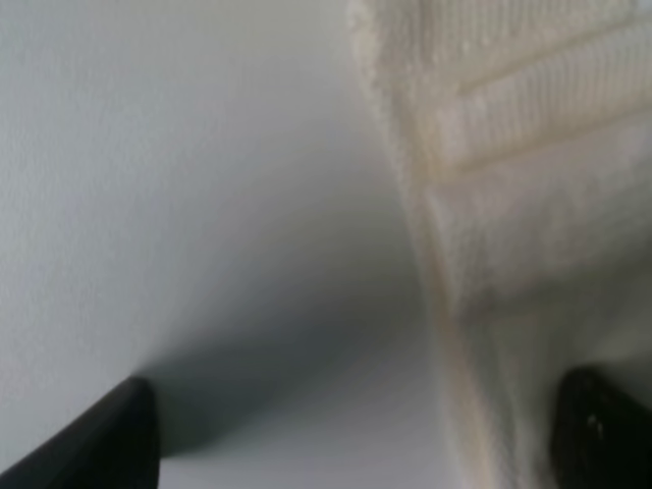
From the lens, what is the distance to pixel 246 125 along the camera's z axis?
95mm

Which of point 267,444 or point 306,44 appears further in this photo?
point 267,444

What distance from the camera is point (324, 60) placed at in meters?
0.092

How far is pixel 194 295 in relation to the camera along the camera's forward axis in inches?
4.17

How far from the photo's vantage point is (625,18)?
0.093m

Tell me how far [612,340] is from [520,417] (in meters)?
0.020

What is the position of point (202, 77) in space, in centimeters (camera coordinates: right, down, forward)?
(-1.8, -2.4, 9.2)

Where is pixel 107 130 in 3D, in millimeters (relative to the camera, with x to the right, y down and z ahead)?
(-33, -17, 95)

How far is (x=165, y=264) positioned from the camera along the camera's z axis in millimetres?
103

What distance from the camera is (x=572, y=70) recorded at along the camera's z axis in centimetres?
9.5

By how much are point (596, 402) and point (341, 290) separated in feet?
0.140

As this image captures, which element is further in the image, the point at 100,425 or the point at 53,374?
the point at 53,374

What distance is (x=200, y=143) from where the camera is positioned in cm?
9.6

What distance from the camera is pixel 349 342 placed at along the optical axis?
111 mm

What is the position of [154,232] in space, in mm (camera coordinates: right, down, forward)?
(-28, -2, 101)

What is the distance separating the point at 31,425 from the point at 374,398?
0.063 metres

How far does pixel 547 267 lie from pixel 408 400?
0.119ft

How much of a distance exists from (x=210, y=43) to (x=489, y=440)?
82 millimetres

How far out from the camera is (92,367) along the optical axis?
110 millimetres

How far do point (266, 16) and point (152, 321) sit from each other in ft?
0.177
